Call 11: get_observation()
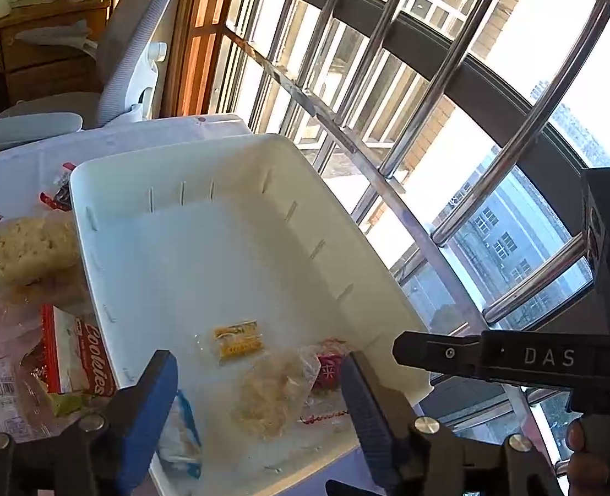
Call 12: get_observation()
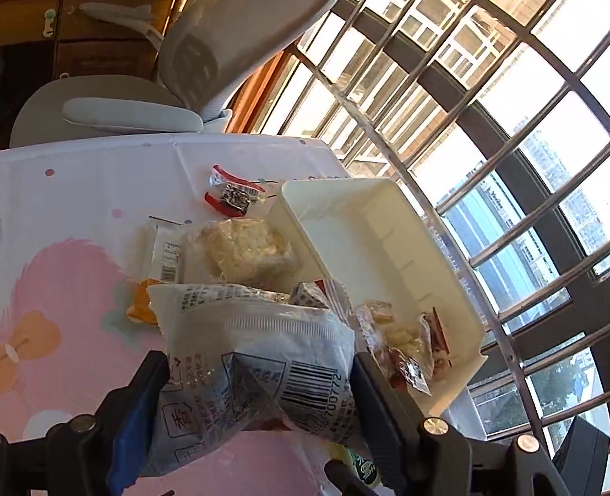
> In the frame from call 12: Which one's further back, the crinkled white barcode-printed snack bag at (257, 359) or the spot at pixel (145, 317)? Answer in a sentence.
The spot at pixel (145, 317) is farther.
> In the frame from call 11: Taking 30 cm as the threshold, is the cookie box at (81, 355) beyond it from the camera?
Nope
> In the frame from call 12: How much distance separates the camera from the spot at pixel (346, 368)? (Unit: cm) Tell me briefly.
Around 10.0 cm.
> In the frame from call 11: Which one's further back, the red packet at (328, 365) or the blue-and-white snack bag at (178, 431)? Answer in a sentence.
The red packet is the farther one.
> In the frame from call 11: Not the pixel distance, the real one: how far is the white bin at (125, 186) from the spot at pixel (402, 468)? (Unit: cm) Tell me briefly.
roughly 34.4 cm
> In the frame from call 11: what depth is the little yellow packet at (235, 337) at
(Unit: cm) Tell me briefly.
29.2 cm, roughly.
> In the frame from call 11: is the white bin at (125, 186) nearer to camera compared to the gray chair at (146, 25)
Yep
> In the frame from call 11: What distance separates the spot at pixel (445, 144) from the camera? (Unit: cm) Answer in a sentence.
I'd say 38.0 cm.
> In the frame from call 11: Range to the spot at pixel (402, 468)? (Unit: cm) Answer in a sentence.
The depth is 6.6 cm.
